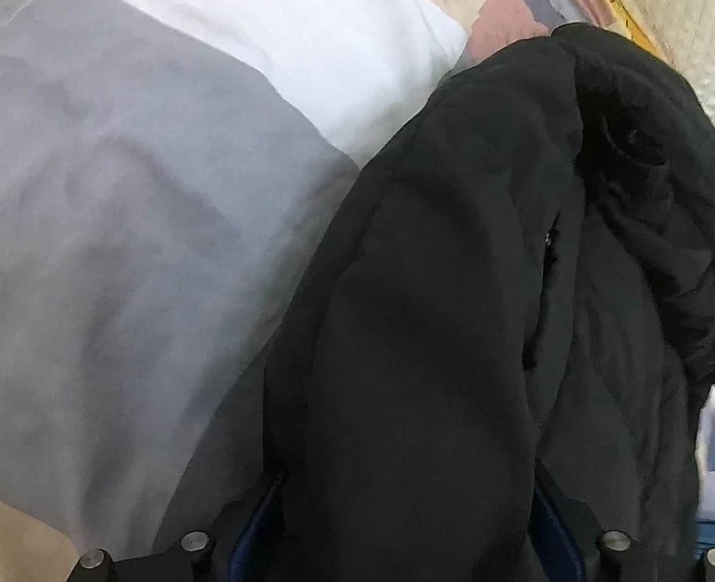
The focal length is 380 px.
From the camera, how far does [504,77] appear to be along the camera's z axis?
13.0cm

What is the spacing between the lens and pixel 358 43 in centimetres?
16.7

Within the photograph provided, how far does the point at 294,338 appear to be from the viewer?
98mm

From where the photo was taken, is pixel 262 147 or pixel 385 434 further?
pixel 262 147

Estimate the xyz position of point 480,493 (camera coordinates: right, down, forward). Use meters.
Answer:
(0.027, 0.045, 0.074)

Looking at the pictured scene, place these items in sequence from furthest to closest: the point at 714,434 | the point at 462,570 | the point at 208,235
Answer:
the point at 714,434, the point at 208,235, the point at 462,570

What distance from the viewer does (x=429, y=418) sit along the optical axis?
80 millimetres

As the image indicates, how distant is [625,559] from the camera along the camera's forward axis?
47 millimetres

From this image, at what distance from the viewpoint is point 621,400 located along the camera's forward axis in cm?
16.9

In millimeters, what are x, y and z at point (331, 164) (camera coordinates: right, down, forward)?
(-11, -51, 147)

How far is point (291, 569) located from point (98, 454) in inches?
2.55

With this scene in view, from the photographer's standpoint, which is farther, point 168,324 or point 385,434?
point 168,324

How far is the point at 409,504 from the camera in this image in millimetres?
71

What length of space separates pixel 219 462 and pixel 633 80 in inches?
13.12

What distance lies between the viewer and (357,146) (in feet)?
0.511

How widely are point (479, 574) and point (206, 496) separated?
0.271 ft

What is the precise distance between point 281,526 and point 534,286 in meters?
0.111
